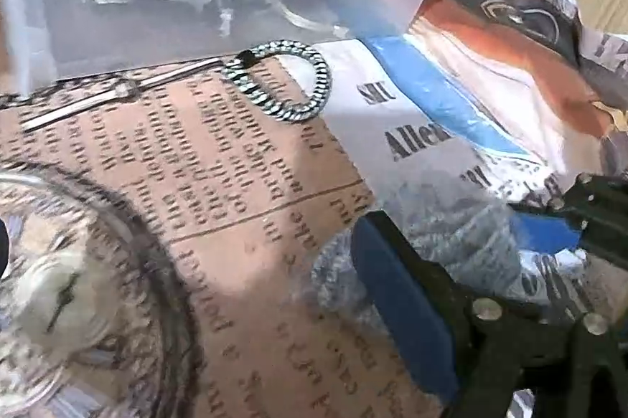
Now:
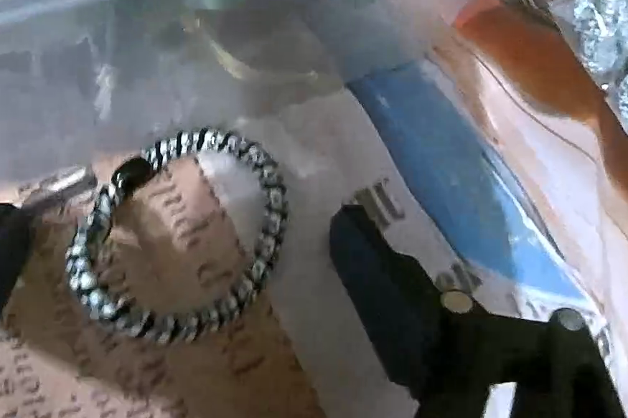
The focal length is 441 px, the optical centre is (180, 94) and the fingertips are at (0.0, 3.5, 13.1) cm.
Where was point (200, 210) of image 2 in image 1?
[281, 79]
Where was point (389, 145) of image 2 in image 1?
[383, 67]
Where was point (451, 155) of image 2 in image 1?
[424, 76]
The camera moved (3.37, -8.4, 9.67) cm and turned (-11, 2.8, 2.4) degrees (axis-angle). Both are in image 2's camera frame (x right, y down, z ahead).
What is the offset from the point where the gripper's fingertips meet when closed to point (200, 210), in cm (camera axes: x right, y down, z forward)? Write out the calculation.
In image 1: (281, 79)
Lens distortion: small
Without the rotation = (281, 79) rotated by (11, -2.8, -2.4) degrees = (258, -11)
Shift in y = -11 - 210 = -221 px
Pixels from centre = -11 - 94 = -105 px
Depth = (focal length × move down - pixels from centre × move ahead) / shift = (441 × (-8.4) - (-105) × 9.67) / (-221) = (-3704.4 - (-1015.35)) / (-221) = -2689.05 / (-221) = 12.2 cm
Right of the camera = (x - centre x) × depth / focal length = (200 - 180) × 12.2 / 441 = 0.6 cm
Down from the camera = (y - centre y) × depth / focal length = (210 - 94) × 12.2 / 441 = 3.2 cm
Offset = (right, down, depth) - fingertips = (0.6, 3.2, 12.2) - (0.0, 3.5, 13.1) = (0.6, -0.3, -0.9) cm
Is that point where the fingertips would close? yes
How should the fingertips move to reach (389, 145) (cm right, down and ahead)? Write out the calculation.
In image 1: (383, 67)
Lens distortion: significant, but it mostly cancels in the depth
Without the rotation = (383, 67) rotated by (11, -2.8, -2.4) degrees = (360, -27)
Shift in y = -27 - 145 = -172 px
Pixels from centre = -27 - 94 = -121 px
Depth = (focal length × move down - pixels from centre × move ahead) / shift = (441 × (-8.4) - (-121) × 9.67) / (-172) = (-3704.4 - (-1170.07)) / (-172) = -2534.33 / (-172) = 14.7 cm
Right of the camera ≈ 7.6 cm
Down from the camera ≈ 1.9 cm
Offset = (right, down, depth) - fingertips = (7.6, 1.9, 14.7) - (0.0, 3.5, 13.1) = (7.6, -1.6, 1.6) cm
Is that point where the fingertips would close? no
